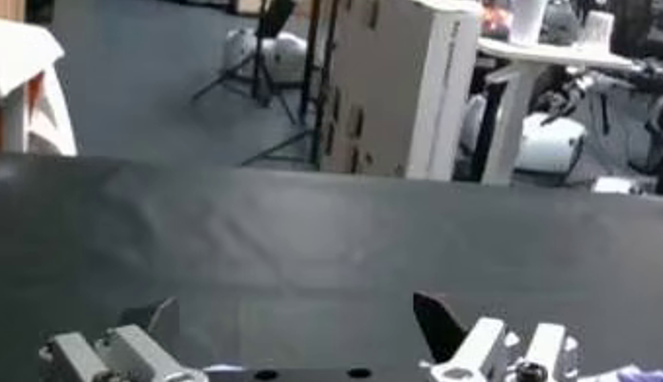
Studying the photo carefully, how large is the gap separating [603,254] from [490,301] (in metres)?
0.156

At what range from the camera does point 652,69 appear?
1.703 meters

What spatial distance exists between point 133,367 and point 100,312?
0.795 feet

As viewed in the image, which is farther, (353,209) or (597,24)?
(597,24)

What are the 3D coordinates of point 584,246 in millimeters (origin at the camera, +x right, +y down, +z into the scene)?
(222, 48, 592)

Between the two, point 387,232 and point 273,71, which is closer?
point 387,232

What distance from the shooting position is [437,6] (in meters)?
1.321

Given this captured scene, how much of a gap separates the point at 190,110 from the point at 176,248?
2828 mm

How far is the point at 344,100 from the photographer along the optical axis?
190.7cm

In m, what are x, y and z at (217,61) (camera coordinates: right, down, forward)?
(-0.763, -0.861, 4.169)

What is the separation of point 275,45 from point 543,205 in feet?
10.394

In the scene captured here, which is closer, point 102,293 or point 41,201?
point 102,293

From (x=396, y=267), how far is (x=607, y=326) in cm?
15.3

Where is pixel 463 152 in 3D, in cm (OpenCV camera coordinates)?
(59.8, -17.9, 301.2)

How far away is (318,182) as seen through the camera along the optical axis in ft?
2.048

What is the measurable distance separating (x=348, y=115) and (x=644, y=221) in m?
1.255

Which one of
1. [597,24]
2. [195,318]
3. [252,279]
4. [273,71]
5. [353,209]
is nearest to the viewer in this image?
[195,318]

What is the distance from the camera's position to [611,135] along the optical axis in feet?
12.481

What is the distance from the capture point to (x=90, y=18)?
4.795m

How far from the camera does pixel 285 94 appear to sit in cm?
368.4

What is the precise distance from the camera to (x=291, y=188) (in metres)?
0.601

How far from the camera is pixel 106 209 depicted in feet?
1.668

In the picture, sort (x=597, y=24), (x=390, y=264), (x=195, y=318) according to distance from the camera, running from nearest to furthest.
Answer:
(x=195, y=318) < (x=390, y=264) < (x=597, y=24)
